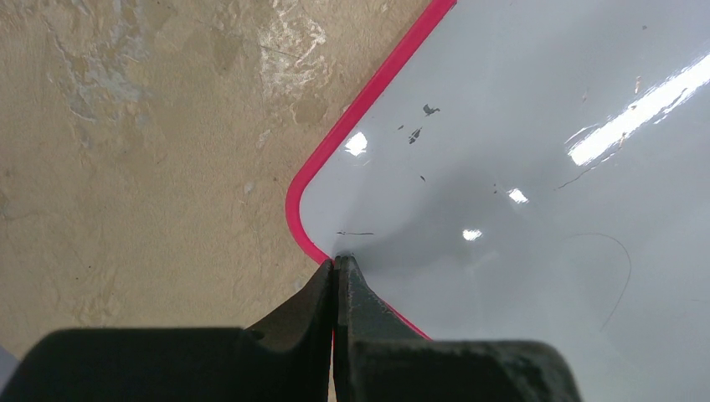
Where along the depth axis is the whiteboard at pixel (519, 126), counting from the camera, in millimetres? Approx. 119 millimeters
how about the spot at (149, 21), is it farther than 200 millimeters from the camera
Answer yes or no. No
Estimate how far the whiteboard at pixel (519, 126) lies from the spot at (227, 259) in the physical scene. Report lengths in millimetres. Approx. 137 millimeters
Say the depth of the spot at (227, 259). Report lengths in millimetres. Approx. 169 millimeters
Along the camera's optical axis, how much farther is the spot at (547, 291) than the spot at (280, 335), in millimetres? Approx. 67 millimeters
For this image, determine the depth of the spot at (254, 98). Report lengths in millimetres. Approx. 136 millimeters
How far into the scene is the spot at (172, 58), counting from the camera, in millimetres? Approx. 136 millimeters
